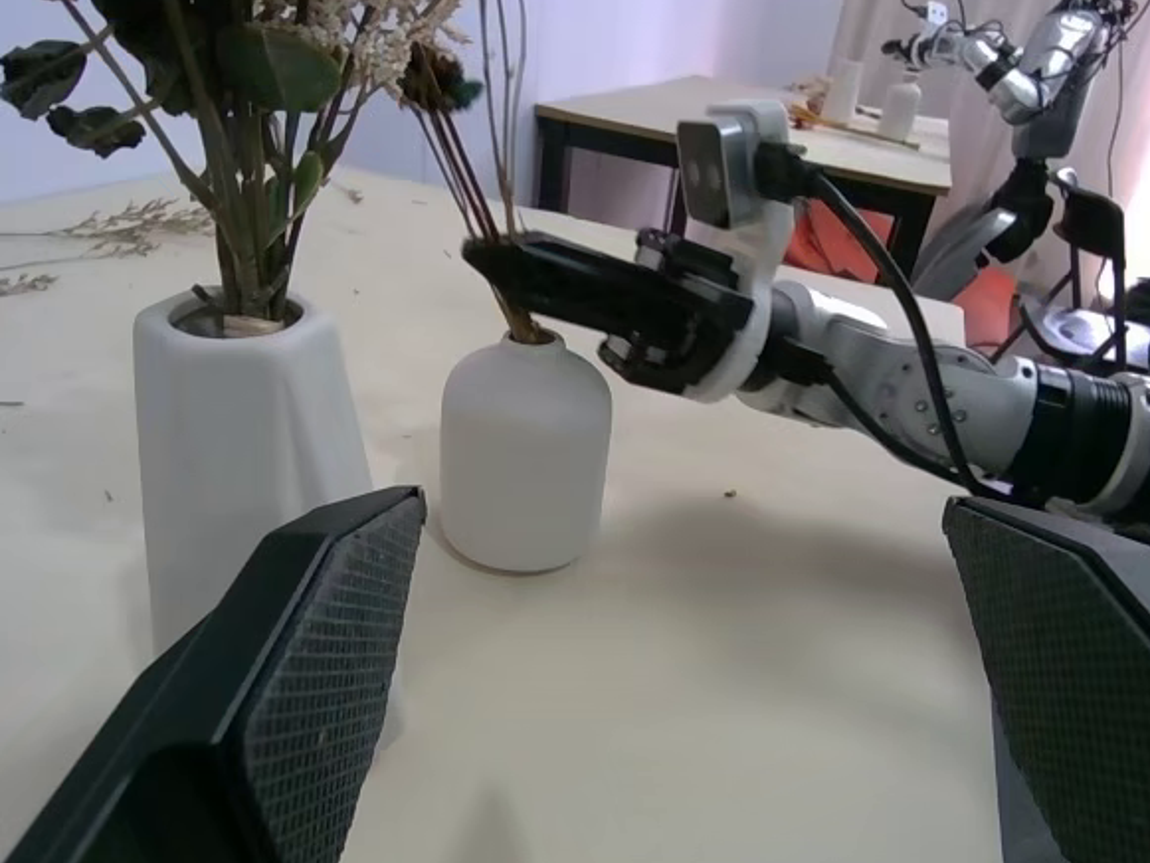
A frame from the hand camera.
the short rounded vase at (521, 454) width, estimated ... 2.7 in
the short rounded vase at (521, 454) z distance from camera ... 12.1 in
